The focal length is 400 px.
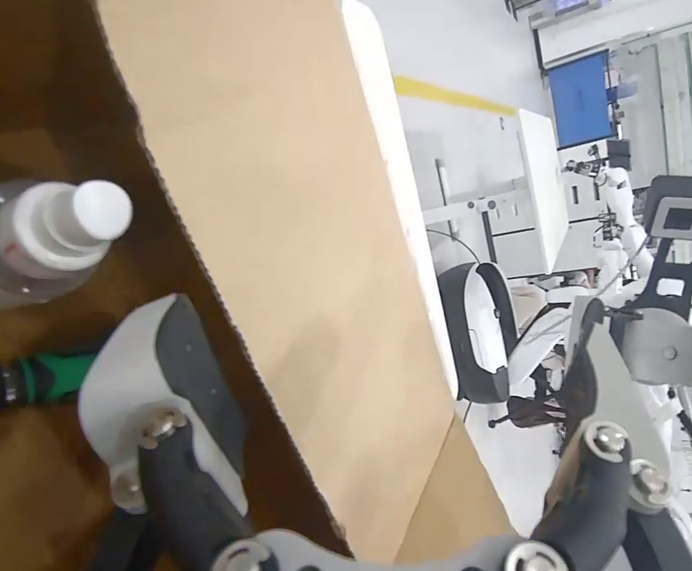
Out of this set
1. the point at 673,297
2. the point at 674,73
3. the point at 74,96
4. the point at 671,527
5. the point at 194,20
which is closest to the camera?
the point at 671,527

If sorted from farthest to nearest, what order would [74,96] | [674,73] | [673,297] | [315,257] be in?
[674,73] > [673,297] > [74,96] > [315,257]

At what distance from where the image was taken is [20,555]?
187 mm

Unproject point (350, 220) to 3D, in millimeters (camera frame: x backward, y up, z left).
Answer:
(-168, 27, -2)

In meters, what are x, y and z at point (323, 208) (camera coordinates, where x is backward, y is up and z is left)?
(-0.154, 0.029, 0.008)

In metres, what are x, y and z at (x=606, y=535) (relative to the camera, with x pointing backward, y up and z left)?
(-0.058, -0.042, -0.044)

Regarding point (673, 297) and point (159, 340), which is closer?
point (159, 340)

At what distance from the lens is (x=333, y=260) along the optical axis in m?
0.16

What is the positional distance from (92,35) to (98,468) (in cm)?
20.7

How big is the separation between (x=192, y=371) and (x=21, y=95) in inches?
5.68

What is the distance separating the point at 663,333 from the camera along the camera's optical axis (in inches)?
8.57

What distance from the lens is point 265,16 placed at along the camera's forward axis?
0.457ft

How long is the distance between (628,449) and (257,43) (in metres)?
0.15

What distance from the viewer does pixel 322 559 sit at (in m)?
0.06

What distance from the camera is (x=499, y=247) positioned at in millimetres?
3045

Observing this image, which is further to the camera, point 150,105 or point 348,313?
point 348,313

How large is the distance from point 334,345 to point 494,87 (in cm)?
399.2

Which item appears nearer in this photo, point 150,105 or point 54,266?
point 150,105

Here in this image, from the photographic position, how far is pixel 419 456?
0.19 meters

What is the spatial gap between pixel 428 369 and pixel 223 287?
135 millimetres

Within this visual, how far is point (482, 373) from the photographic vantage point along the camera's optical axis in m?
1.76

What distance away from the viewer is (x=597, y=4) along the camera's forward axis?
4.43 meters

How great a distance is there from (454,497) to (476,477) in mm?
34
